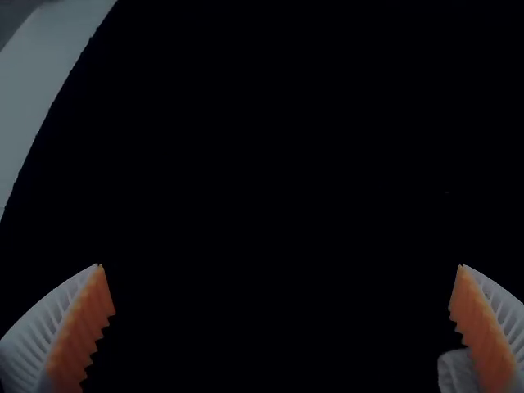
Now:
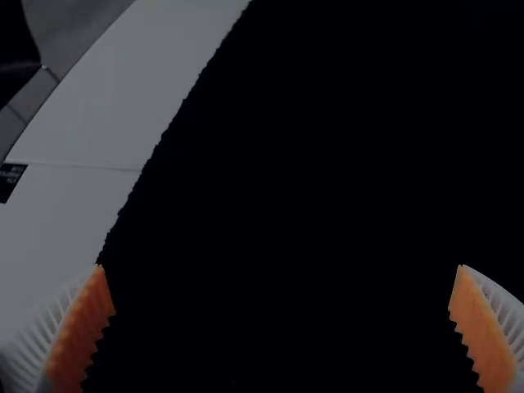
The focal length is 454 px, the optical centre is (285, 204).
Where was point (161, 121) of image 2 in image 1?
[22, 158]
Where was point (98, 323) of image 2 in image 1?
on the gripper
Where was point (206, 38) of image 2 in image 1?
[63, 69]
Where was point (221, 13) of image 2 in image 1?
[78, 42]
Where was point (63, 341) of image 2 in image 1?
on the gripper
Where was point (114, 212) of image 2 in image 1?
out of view
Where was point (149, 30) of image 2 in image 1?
[18, 69]
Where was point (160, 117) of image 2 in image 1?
[21, 154]
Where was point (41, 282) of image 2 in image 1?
out of view
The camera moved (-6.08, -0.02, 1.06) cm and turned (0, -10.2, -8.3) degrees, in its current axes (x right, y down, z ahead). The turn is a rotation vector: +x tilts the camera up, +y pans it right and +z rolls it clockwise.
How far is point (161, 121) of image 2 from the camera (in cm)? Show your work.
In image 1: (22, 158)
Lens distortion: too large to triangulate
Estimated depth ≈ 37.1 cm
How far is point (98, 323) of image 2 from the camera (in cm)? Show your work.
In image 1: it moves with the camera, so can't triangulate
Estimated depth ≈ 12.6 cm
